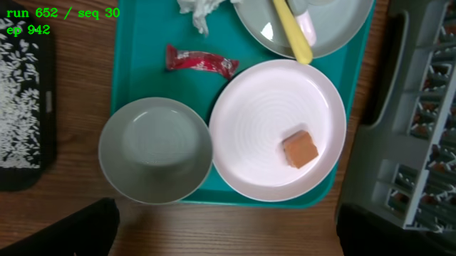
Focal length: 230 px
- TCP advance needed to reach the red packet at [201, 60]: 213 mm
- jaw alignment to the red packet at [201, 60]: left: 31 mm / up: 24 mm
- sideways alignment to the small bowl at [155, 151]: left: 92 mm
